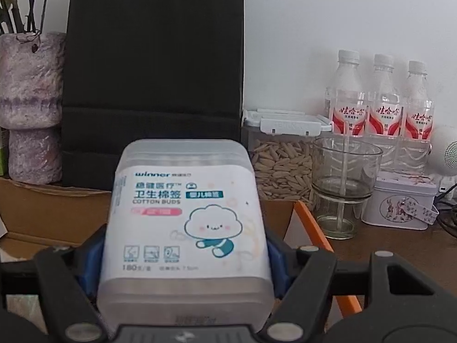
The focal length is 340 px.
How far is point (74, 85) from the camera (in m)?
0.46
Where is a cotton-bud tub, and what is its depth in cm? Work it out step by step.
Position in the image: (185, 223)
Opposite edges: (105, 233), (265, 235)
Size in pixels = √((265 − 105)² + (235 − 233)²) = 160 px
Actual size ≈ 5.5 cm
Distance = focal length × actual size ÷ size in pixels = 340 × 5.5 ÷ 160 = 11.7 cm
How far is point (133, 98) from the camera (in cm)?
44.5
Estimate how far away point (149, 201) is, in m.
0.12
